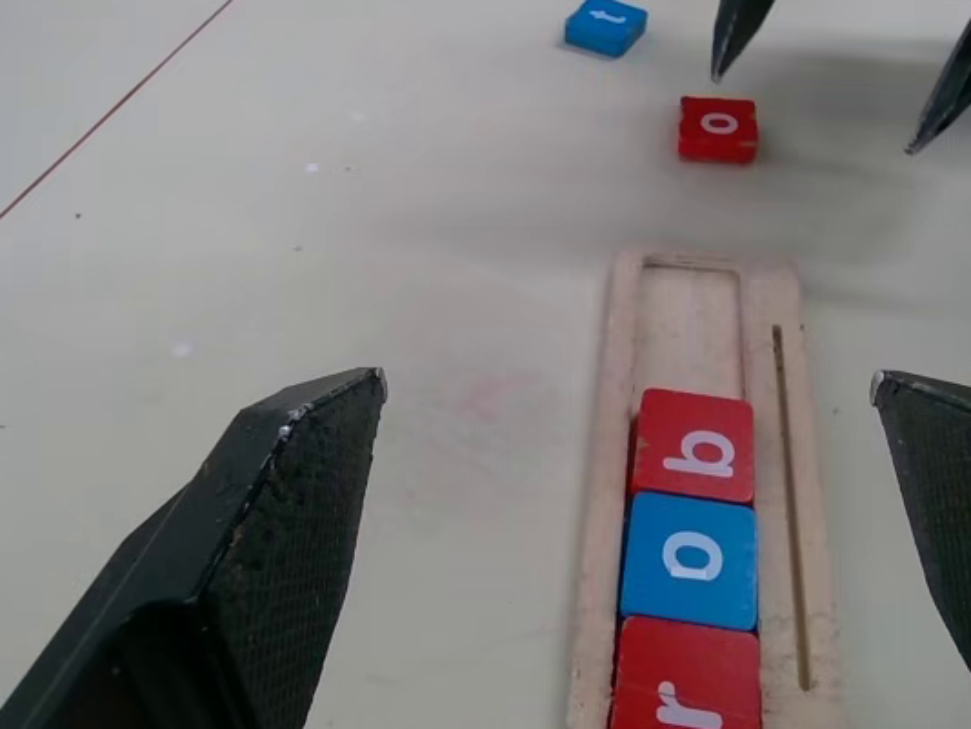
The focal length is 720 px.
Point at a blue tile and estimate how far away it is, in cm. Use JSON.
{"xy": [608, 24], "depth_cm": 31.8}
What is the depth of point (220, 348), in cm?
21.0
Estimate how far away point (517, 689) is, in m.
0.16
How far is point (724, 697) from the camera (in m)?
0.15
